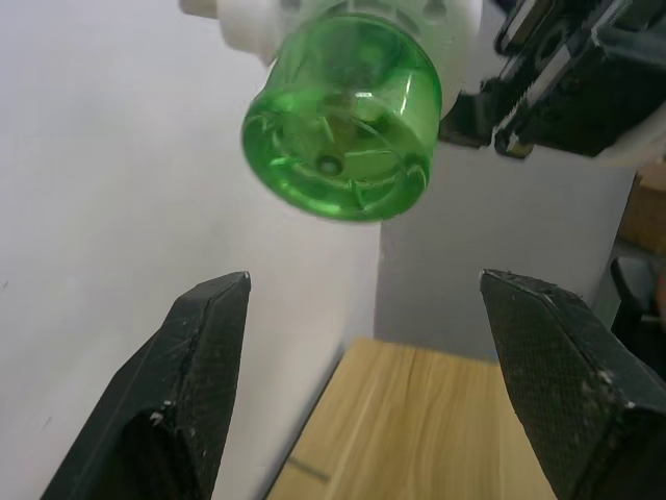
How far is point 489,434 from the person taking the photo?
1.331ft

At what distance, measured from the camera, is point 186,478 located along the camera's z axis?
60 mm

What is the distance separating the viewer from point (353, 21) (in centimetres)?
8.6

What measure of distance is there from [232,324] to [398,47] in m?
0.069

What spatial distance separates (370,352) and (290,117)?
1.626 feet

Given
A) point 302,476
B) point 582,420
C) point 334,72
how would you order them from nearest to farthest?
1. point 582,420
2. point 334,72
3. point 302,476

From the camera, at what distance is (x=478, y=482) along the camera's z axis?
1.164ft

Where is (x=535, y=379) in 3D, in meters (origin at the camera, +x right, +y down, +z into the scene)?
(0.037, 0.024, 0.075)

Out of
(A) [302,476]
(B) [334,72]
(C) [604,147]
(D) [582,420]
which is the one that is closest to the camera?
(D) [582,420]

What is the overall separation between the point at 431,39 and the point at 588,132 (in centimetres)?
6.2

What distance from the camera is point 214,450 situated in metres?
0.068

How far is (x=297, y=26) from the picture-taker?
0.095 m

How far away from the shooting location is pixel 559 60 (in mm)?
114

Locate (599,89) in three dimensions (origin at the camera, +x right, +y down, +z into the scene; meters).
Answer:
(0.072, -0.043, 0.108)

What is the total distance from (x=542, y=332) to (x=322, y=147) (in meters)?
0.058

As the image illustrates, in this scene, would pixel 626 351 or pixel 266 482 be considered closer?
pixel 626 351

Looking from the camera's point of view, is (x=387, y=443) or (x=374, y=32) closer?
(x=374, y=32)

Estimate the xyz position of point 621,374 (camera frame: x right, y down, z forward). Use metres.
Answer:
(0.042, 0.018, 0.058)

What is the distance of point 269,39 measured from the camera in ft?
0.332

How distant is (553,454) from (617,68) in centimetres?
9.3

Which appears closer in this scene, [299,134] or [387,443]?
[299,134]

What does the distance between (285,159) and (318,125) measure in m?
0.013

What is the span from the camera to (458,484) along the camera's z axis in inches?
13.93
